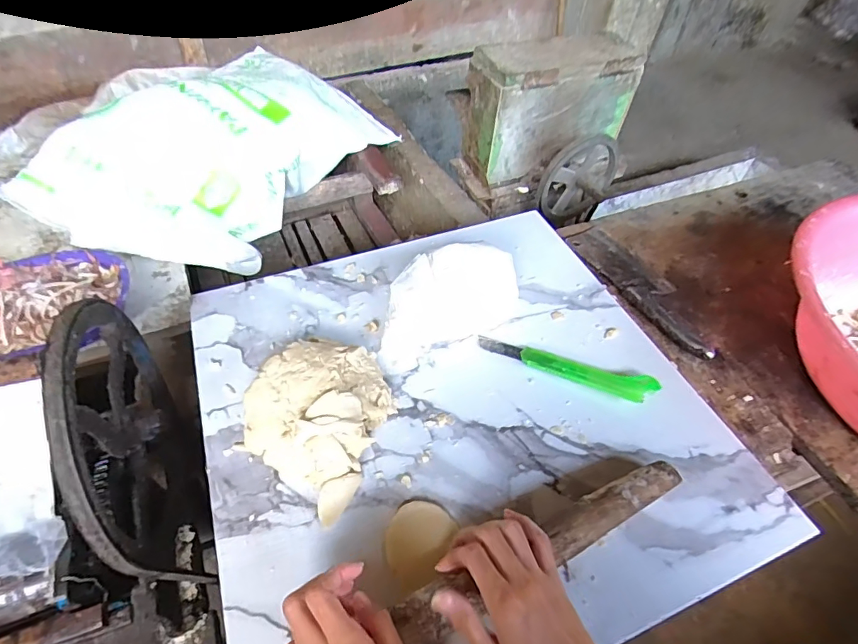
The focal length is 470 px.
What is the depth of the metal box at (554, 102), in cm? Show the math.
Edges: (467, 77), (642, 77)
Real size: about 37.8 cm
Size in pixels = 642 - 467 = 175 px
Depth = focal length * real size / size in pixels = 470 * 37.8 / 175 = 101.5 cm
